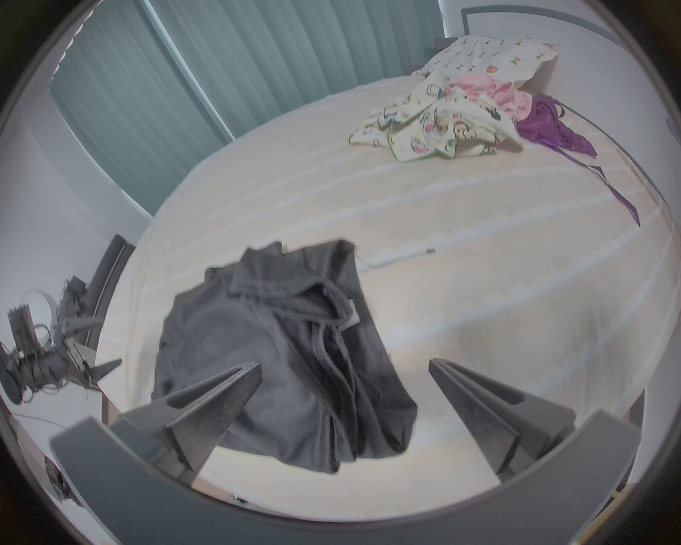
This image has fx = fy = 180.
Estimate the true distance between the spot at pixel column 272, row 359 and the spot at pixel column 250, row 173. No need to be exact.
49 cm
How do the spot at pixel column 250, row 173 and the spot at pixel column 356, row 436 compare, which is closer to the camera?
the spot at pixel column 356, row 436
I want to know how far the spot at pixel column 292, row 334 is from the camera. No need to be exact.
14 cm
If I'm looking through this camera, how far away is the spot at pixel column 397, row 129? No need to be exact.
27 cm
